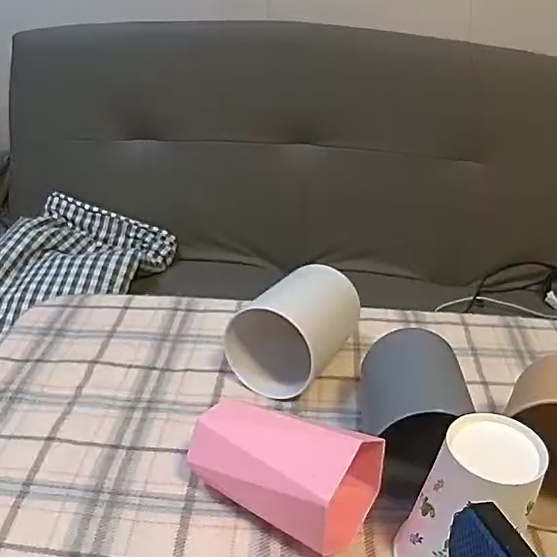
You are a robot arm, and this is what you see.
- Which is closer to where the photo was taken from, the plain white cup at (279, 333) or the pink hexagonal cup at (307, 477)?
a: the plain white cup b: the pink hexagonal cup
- b
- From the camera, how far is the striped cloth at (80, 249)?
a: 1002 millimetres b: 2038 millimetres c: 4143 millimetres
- a
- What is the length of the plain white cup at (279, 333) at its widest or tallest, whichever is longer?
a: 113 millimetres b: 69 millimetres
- a
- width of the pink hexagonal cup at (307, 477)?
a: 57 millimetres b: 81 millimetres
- a
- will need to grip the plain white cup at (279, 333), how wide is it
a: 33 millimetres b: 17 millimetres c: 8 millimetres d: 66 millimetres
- d
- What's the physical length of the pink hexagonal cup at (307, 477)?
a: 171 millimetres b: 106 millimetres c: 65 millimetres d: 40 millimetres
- b
